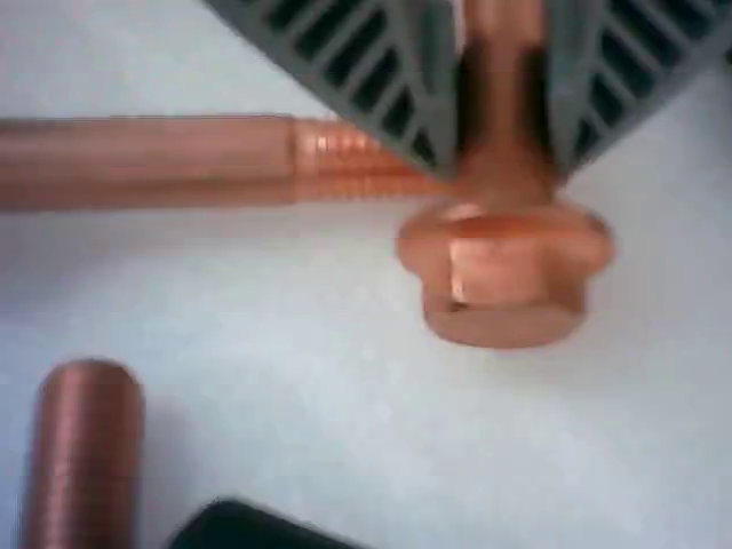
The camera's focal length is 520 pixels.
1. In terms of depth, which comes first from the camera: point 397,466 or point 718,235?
point 718,235
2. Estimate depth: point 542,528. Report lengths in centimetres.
about 19.4cm
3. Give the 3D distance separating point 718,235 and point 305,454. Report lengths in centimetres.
about 13.4cm
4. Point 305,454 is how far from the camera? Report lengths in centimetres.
about 16.9cm
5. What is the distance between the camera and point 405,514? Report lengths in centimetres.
about 18.9cm
